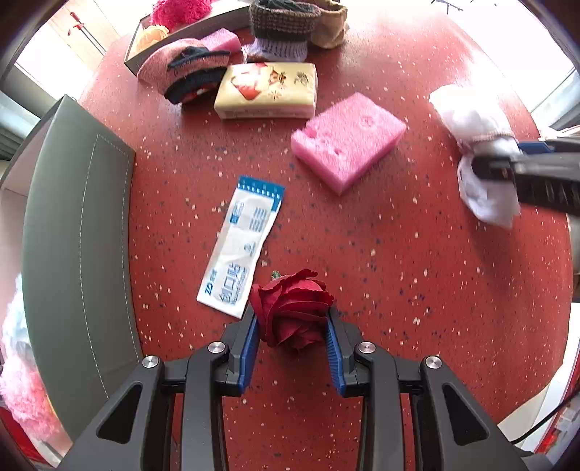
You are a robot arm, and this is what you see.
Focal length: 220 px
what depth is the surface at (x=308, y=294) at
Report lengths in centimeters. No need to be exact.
Somewhere near 10 centimeters.
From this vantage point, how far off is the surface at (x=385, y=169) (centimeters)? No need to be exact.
The camera is 21 centimeters from the surface at (x=385, y=169).
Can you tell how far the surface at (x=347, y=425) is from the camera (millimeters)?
About 186 millimeters from the camera.
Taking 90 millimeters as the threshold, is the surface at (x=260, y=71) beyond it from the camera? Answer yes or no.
yes
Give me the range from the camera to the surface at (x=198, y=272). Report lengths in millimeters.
Close to 210 millimeters.
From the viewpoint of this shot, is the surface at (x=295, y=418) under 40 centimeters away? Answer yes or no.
yes
